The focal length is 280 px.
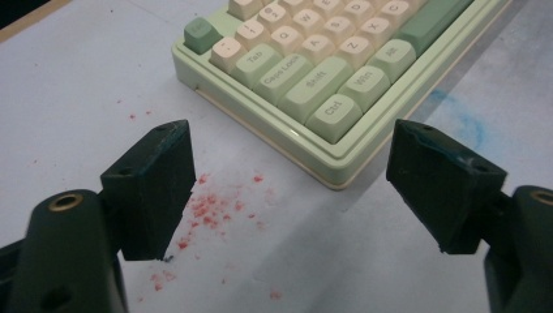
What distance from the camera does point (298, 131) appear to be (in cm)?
13.7

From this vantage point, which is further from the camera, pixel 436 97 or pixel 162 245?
pixel 436 97

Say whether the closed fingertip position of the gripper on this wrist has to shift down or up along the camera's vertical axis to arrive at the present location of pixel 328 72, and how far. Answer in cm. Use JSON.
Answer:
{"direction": "up", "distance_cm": 3.8}

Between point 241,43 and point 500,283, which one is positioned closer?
point 500,283

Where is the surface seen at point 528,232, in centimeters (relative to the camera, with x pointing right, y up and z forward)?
(5.3, -1.6, 6.0)

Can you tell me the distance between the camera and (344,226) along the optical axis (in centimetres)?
13.1

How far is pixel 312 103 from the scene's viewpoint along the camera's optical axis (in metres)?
0.137

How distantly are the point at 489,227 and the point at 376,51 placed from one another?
11.0 centimetres

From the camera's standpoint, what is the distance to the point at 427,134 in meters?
0.089

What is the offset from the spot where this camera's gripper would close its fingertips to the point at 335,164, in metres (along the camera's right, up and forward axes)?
(0.022, -0.008, 0.019)

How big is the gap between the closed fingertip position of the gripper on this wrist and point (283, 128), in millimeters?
34

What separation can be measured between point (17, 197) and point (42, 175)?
0.018 metres

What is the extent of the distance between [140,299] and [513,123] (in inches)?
7.92

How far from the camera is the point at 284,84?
14.5cm

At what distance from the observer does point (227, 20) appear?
0.187 metres

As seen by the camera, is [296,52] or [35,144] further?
[35,144]

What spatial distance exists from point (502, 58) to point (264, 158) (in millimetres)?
151

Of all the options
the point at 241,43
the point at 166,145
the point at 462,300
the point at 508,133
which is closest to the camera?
the point at 166,145

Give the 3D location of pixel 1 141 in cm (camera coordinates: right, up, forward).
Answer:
(-20.5, 1.2, 21.0)

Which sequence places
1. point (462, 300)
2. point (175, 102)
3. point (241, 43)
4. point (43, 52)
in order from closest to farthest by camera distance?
point (462, 300), point (241, 43), point (175, 102), point (43, 52)

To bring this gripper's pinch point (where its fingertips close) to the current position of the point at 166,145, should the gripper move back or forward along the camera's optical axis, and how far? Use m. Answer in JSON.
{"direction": "back", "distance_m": 0.021}

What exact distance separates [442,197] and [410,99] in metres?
0.075

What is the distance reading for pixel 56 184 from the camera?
0.178 metres

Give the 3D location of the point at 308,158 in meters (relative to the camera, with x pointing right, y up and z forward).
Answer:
(0.015, -0.001, 0.137)

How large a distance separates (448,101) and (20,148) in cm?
28.5

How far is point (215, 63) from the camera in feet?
0.545

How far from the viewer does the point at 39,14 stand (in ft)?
1.130
